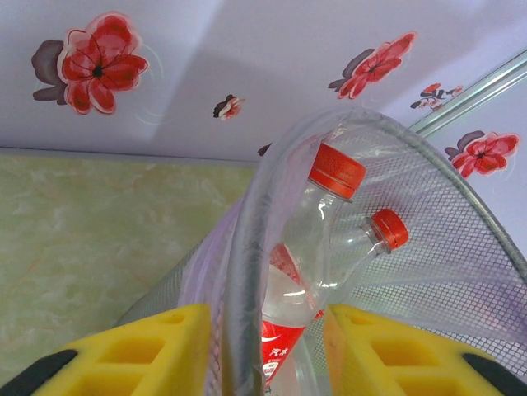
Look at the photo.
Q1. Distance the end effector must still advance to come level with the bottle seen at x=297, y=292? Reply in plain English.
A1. In the pointing direction, the distance still to close between the jaws and the bottle seen at x=297, y=292 is 4.7 centimetres.

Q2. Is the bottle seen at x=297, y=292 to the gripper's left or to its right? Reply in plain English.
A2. Aligning the TCP with the bottle seen at x=297, y=292 requires a shift to the right.

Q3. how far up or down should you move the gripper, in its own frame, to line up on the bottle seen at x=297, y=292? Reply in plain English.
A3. The TCP, moving up or down in the gripper frame to center on the bottle seen at x=297, y=292, needs to go 4.5 centimetres down.

